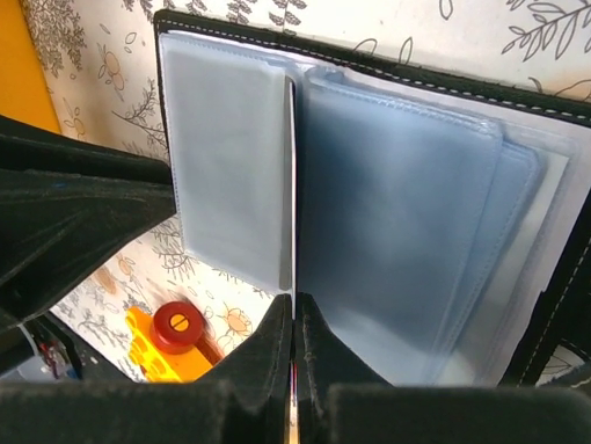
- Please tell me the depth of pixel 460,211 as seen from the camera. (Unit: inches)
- 4.5 inches.
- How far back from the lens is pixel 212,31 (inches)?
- 6.0 inches.
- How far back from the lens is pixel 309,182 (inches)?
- 5.7 inches.
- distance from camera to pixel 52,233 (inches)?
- 6.8 inches.
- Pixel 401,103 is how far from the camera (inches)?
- 4.5 inches.
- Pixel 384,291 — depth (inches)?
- 5.6 inches.
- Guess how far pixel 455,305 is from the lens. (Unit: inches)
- 5.0 inches.
